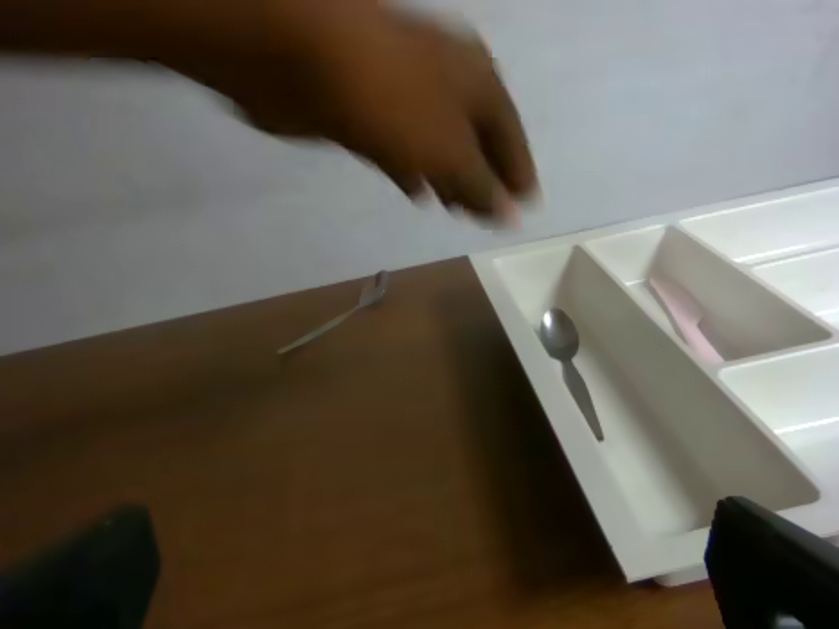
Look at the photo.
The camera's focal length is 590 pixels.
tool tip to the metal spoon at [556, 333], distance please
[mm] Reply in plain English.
About 389mm.
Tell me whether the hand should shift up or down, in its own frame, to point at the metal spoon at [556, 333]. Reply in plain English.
It's down.
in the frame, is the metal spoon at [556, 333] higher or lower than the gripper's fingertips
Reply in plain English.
The metal spoon at [556, 333] is higher in the frame.
